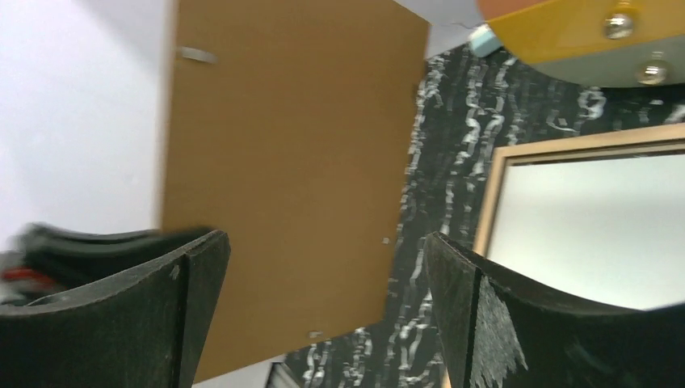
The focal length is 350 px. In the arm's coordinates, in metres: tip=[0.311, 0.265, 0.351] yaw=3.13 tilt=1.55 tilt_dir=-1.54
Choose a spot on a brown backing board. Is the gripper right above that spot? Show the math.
Brown backing board: pixel (291, 116)
Spot straight below the gripper: (644, 347)
Offset right in the image ≈ -0.094 m
Offset up in the image ≈ 0.185 m
Image right, in the arm's axes = (cos(yaw), sin(yaw)) = (cos(3.13), sin(3.13)) = (-1.000, 0.012)
Image up, in the arm's axes = (-sin(yaw), cos(yaw)) = (-0.012, -1.000)
Move = offset right · image right + offset up · image up = -0.094 · (-1.000, 0.012) + 0.185 · (-0.012, -1.000) = (0.092, -0.186) m
Target = tip + move = (0.311, 0.265) + (0.092, -0.186) = (0.403, 0.079) m
Length of the move = √(0.092² + (-0.186)²) = 0.208 m
Lined up (within 0.02 m)? 0.208 ≥ 0.02, so no
